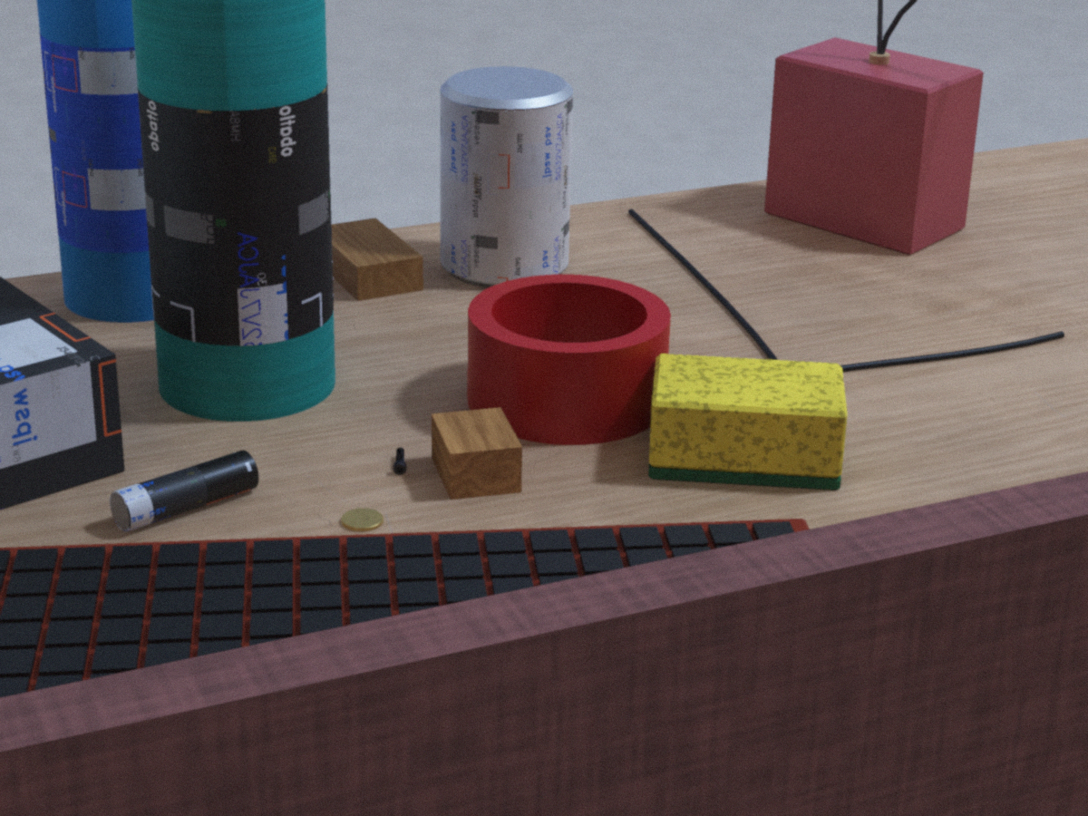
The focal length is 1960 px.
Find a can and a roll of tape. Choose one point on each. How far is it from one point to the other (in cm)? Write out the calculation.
Can: pixel (505, 174), depth ~ 107.4 cm
Roll of tape: pixel (567, 374), depth ~ 91.5 cm
Gap in the image plane ~ 11.7 cm
Depth gap = 107.4 - 91.5 = 15.9 cm
Straight-line distance = sqrt(gap in the image plane**2 + depth gap**2) = sqrt(11.7**2 + 15.9**2) = 19.7 cm
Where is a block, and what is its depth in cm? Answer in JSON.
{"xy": [476, 453], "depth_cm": 87.3}
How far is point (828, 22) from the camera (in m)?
4.117
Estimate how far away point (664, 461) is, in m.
0.896
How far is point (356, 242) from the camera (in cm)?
111.2
